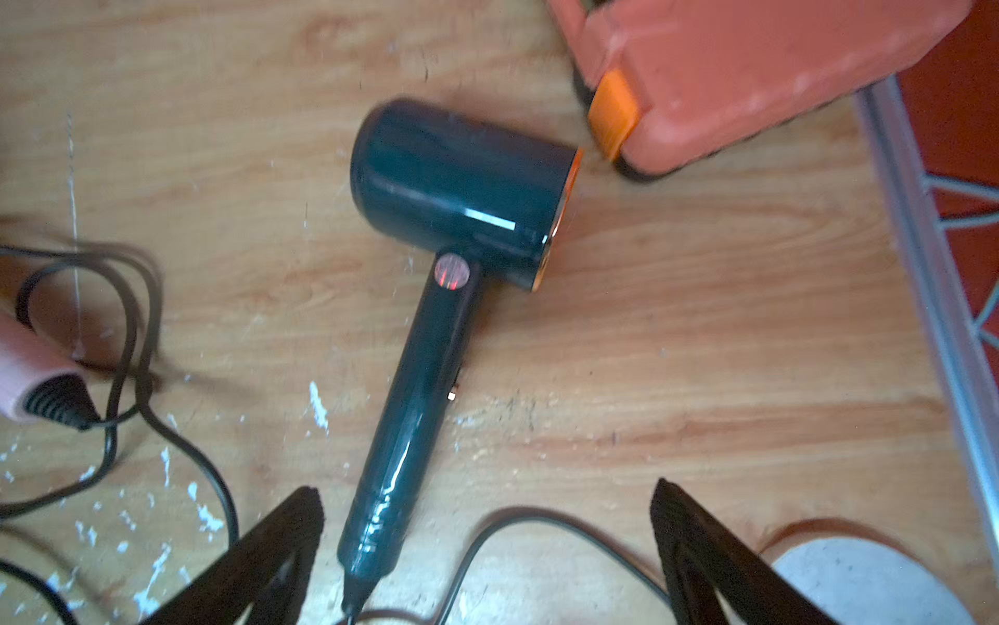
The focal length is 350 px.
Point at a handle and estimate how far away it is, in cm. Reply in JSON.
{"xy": [407, 430], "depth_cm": 17.9}
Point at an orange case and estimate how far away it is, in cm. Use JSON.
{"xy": [699, 72], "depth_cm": 18.5}
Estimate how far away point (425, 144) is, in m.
0.17
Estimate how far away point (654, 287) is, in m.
0.22
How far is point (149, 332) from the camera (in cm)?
23.6
